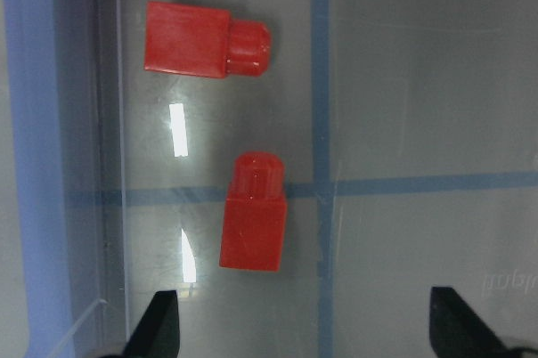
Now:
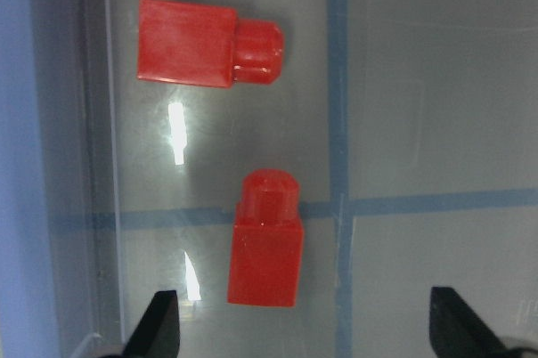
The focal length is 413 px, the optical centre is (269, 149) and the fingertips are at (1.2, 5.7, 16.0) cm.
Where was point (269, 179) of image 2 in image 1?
[257, 159]
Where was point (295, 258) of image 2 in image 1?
[279, 228]
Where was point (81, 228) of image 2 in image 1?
[91, 203]
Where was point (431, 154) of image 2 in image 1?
[406, 141]
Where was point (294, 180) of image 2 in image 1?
[280, 160]
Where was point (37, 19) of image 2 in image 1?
[58, 18]
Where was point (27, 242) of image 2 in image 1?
[46, 212]
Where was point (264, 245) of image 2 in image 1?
[252, 216]
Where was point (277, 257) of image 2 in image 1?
[263, 227]
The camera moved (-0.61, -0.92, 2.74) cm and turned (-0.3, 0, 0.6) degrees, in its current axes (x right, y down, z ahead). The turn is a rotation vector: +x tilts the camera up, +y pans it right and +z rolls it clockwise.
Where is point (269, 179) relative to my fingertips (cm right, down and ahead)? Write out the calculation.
In image 1: (257, 159)
Lens distortion: small
Corrected for the turn = (257, 159) rotated by (0.3, 0, -0.6) degrees = (257, 157)
Disparity in y = 157 − 179 = -22 px
Pixels from centre = 157 − 149 = 8 px
Depth = (focal length × move down − pixels from centre × move ahead) / disparity = (413 × (-0.92) − 8 × 2.74) / (-22) = (-379.96 − 21.92) / (-22) = -401.88 / (-22) = 18.3 cm
Right of the camera = (x − centre x) × depth / focal length = (269 − 269) × 18.3 / 413 = 0.0 cm
Down from the camera = (y − centre y) × depth / focal length = (179 − 149) × 18.3 / 413 = 1.3 cm
From the fingertips = (right, down, depth) − fingertips = (0.0, 1.3, 18.3) − (1.2, 5.7, 16.0) = (-1.2, -4.4, 2.3) cm
Between the fingers? no
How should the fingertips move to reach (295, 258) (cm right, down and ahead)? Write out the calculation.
In image 1: (279, 228)
Lens distortion: small
Corrected for the turn = (279, 228) rotated by (0.3, 0, -0.6) degrees = (280, 226)
Disparity in y = 226 − 258 = -32 px
Pixels from centre = 226 − 149 = 77 px
Depth = (focal length × move down − pixels from centre × move ahead) / disparity = (413 × (-0.92) − 77 × 2.74) / (-32) = (-379.96 − 210.98) / (-32) = -590.94 / (-32) = 18.5 cm
Right of the camera = (x − centre x) × depth / focal length = (295 − 269) × 18.5 / 413 = 1.2 cm
Down from the camera = (y − centre y) × depth / focal length = (258 − 149) × 18.5 / 413 = 4.9 cm
From the fingertips = (right, down, depth) − fingertips = (1.2, 4.9, 18.5) − (1.2, 5.7, 16.0) = (0.0, -0.8, 2.5) cm
Between the fingers? no
